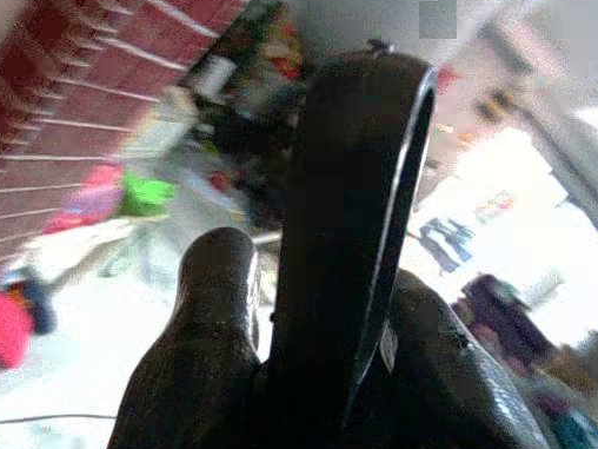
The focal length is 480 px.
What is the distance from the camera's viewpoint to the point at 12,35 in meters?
0.43

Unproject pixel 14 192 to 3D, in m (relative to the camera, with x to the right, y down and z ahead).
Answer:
(-0.329, -0.037, 0.534)

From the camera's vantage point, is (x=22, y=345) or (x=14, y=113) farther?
(x=22, y=345)

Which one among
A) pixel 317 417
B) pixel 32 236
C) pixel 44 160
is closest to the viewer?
pixel 317 417

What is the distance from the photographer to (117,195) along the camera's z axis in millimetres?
920

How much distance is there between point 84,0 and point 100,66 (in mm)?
70

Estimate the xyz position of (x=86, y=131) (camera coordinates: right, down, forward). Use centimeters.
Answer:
(-24.8, -10.8, 54.8)

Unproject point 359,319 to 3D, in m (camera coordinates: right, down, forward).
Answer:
(0.007, 0.011, 0.057)

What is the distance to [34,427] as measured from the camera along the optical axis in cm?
94.2

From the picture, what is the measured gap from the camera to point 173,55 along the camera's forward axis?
553 mm

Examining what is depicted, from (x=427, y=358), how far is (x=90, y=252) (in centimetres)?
116.1

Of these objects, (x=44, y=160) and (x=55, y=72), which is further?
(x=44, y=160)

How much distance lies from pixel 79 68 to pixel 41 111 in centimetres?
5.8

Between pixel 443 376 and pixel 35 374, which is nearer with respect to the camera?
pixel 443 376

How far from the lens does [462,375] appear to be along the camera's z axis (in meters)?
0.06

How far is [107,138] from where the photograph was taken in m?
0.59

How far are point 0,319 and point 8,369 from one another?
0.11 metres

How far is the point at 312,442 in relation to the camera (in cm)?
6.3

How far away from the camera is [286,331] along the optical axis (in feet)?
0.20

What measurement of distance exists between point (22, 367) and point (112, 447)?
1149mm

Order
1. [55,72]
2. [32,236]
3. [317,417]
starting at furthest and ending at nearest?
[32,236], [55,72], [317,417]

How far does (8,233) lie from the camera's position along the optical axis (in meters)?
0.60
